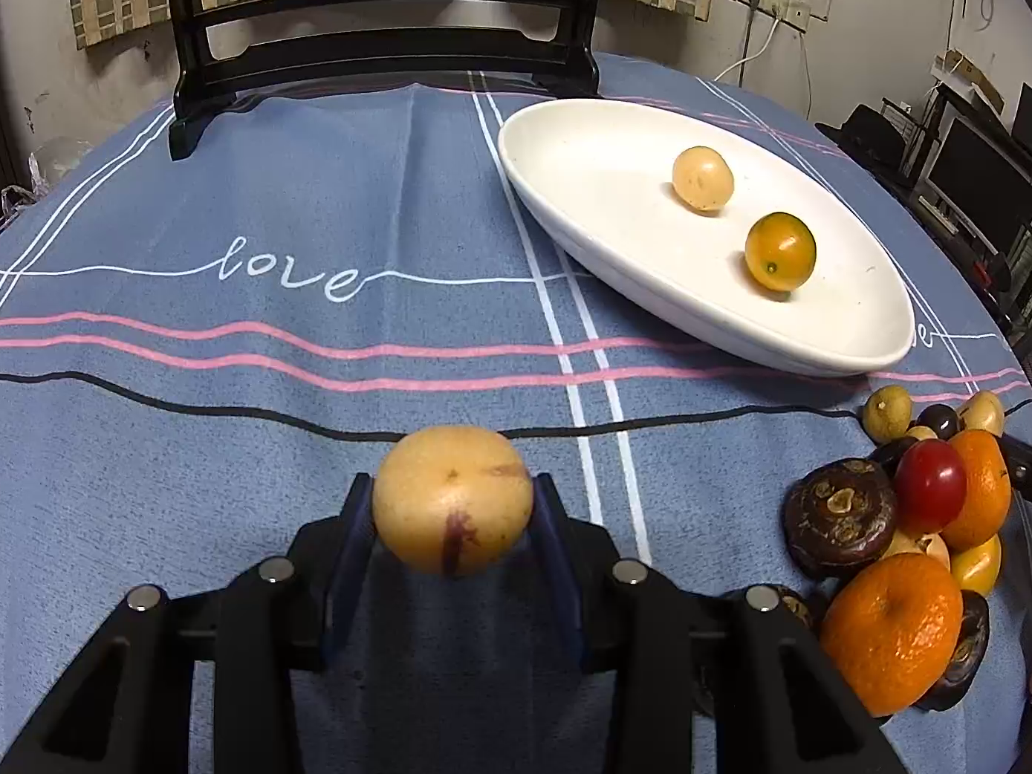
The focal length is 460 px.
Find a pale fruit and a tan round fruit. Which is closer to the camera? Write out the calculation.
Pale fruit: pixel (702, 180), depth ≈ 21.4 cm
Tan round fruit: pixel (453, 501), depth ≈ 9.7 cm
Depths: 9.7 < 21.4
Answer: tan round fruit
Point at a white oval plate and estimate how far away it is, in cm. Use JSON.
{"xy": [608, 246], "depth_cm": 14.6}
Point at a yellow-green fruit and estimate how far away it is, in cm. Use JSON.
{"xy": [780, 252], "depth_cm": 16.3}
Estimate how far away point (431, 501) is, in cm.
9.7
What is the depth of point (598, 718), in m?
0.085
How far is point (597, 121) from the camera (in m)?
0.268
